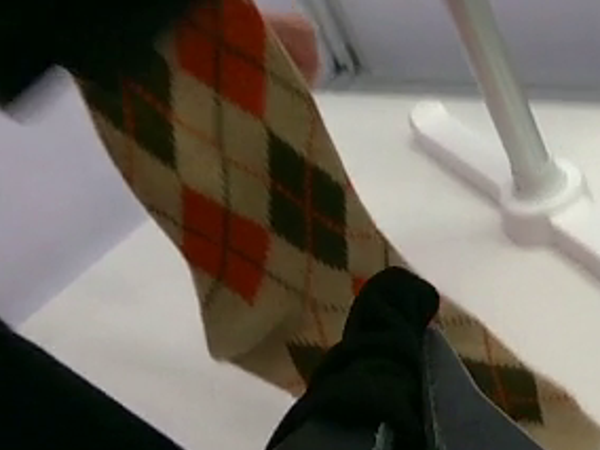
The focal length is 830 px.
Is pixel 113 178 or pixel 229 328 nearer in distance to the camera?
pixel 229 328

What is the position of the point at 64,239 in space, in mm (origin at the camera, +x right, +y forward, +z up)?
(-203, 764, -14)

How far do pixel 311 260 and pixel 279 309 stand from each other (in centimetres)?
2.6

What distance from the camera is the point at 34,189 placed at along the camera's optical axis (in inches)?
29.30

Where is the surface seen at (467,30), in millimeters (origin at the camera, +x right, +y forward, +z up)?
(92, 449, 106)

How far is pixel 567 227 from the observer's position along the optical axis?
1.565 feet

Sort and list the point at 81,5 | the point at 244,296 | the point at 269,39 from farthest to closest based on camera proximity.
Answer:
the point at 244,296 > the point at 269,39 > the point at 81,5

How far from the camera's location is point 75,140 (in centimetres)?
76.1

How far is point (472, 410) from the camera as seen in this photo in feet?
0.330

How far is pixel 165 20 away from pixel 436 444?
0.092m

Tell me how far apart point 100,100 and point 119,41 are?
0.163 metres

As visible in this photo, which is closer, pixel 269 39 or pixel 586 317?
pixel 269 39

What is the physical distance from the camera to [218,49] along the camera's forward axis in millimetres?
295

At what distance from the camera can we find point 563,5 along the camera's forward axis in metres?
0.698

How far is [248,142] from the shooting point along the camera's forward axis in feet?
1.007

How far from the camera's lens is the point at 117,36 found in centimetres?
14.2

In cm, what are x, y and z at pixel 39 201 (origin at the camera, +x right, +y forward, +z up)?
(-21.9, 74.8, 1.9)

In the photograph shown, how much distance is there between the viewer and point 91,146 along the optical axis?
771 millimetres

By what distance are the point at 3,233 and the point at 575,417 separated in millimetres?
525

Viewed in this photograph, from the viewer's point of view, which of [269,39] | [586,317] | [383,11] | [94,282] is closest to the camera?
[269,39]

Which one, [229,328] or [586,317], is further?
[586,317]

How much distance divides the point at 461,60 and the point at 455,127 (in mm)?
215

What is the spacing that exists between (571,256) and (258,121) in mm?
253
